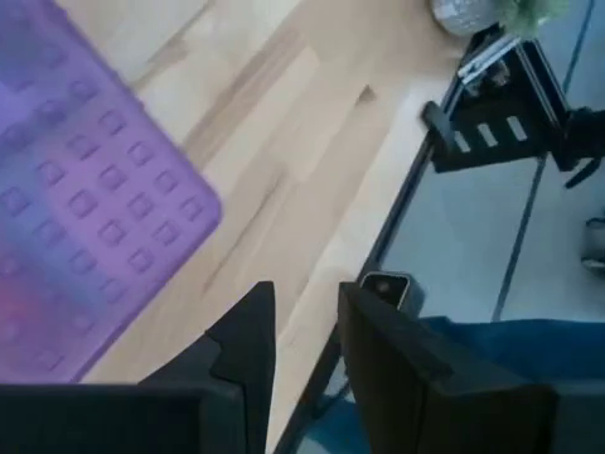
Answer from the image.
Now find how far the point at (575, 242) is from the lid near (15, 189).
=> roughly 3272 mm
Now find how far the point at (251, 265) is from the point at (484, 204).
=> roughly 2055 mm
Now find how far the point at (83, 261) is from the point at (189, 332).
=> roughly 107 mm
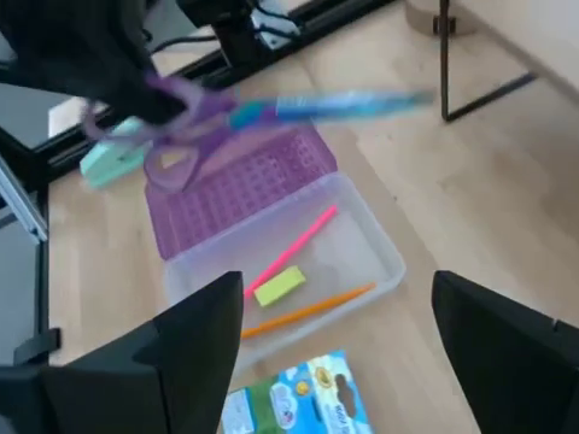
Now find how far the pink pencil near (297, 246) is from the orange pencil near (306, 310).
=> roughly 70 mm
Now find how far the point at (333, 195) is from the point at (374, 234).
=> roughly 68 mm
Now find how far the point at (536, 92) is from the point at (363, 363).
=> roughly 343 mm
